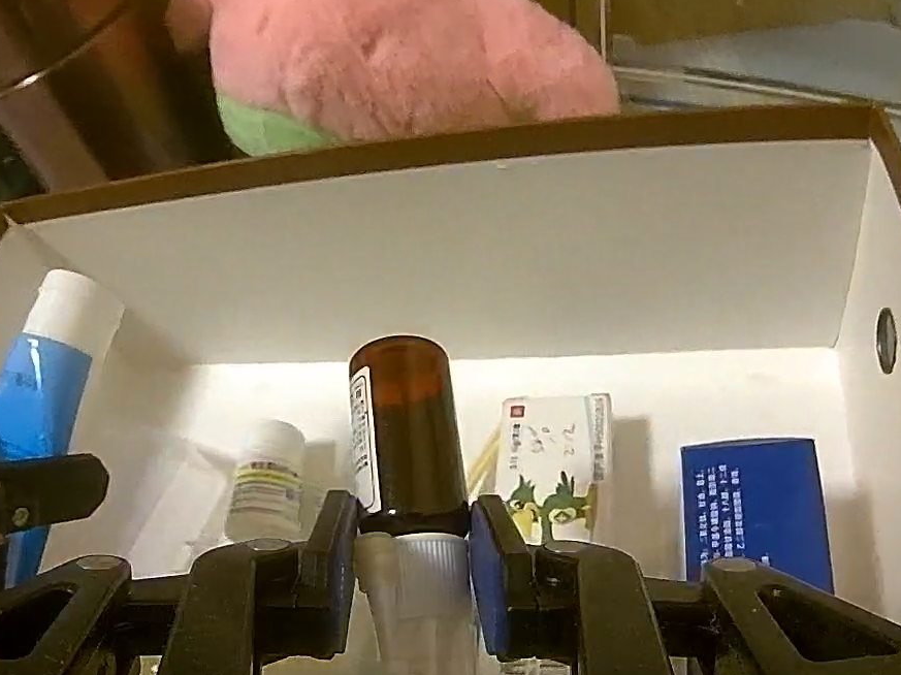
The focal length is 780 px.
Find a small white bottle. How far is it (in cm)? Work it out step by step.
Position in the image: (266, 476)
Edges: (232, 480), (304, 482)
Size in pixels = sqrt((304 - 232)**2 + (482 - 480)**2) = 72 px
Actual size ~ 2.7 cm
Distance = focal length * actual size / size in pixels = 780 * 2.7 / 72 = 29.2 cm
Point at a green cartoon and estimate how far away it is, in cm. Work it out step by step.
Position in the image: (554, 471)
Edges: (495, 469), (610, 469)
Size in pixels = 610 - 495 = 115 px
Actual size ~ 3.9 cm
Distance = focal length * actual size / size in pixels = 780 * 3.9 / 115 = 26.5 cm
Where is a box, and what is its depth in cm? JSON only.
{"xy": [415, 232], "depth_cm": 27.3}
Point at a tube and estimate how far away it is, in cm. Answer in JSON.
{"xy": [42, 378], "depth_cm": 20.9}
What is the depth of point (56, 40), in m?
0.343
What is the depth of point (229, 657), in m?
0.070
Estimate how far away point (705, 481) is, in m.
0.196
